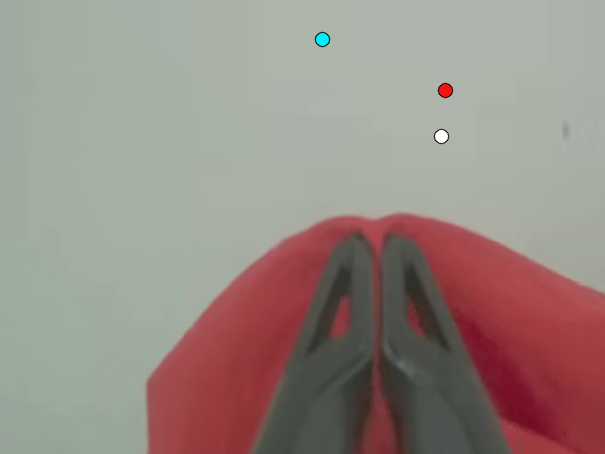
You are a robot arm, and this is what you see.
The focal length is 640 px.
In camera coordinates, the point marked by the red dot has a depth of 401 mm.
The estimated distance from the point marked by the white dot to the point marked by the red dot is 29 mm.
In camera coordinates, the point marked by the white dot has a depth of 410 mm.
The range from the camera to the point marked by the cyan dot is 394 mm.
